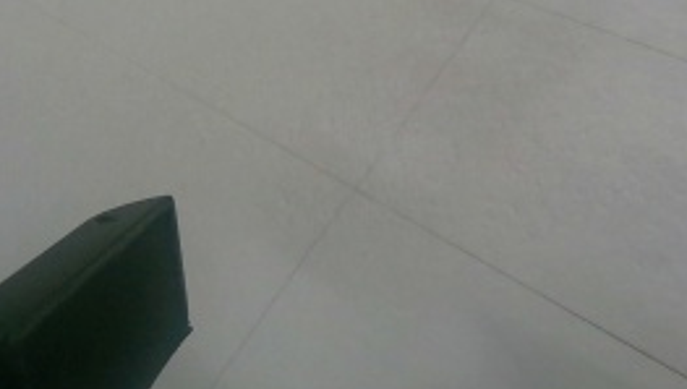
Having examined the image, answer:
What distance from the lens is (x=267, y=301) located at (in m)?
0.180

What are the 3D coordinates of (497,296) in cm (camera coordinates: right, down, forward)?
(4.5, 2.9, 16.1)

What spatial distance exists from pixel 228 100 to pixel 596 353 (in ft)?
0.501

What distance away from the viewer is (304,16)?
0.737 feet

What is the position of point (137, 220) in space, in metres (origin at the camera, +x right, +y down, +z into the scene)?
(-0.029, 0.004, 0.085)

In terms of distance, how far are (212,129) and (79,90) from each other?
0.219 feet

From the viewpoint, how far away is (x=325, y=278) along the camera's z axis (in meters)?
0.178

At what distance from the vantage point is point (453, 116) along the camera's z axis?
0.189m

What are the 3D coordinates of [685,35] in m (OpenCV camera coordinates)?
(0.115, -0.054, 0.177)

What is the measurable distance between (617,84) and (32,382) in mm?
176

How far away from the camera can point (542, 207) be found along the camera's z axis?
16.7 centimetres

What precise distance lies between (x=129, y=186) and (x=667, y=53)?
0.631 feet

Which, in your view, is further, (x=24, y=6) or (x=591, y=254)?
(x=24, y=6)

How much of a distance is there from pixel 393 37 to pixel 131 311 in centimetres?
15.5

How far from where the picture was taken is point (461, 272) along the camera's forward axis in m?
0.167

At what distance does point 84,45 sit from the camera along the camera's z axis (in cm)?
25.1

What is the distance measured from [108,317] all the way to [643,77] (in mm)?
171

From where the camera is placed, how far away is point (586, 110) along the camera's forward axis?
0.176 m

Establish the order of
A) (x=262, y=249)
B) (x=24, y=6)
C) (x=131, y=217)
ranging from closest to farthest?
(x=131, y=217), (x=262, y=249), (x=24, y=6)

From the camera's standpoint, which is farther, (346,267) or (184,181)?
(184,181)

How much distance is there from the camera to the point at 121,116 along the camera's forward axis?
8.99 inches

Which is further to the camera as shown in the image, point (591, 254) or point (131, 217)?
point (591, 254)

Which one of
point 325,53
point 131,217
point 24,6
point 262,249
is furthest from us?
point 24,6
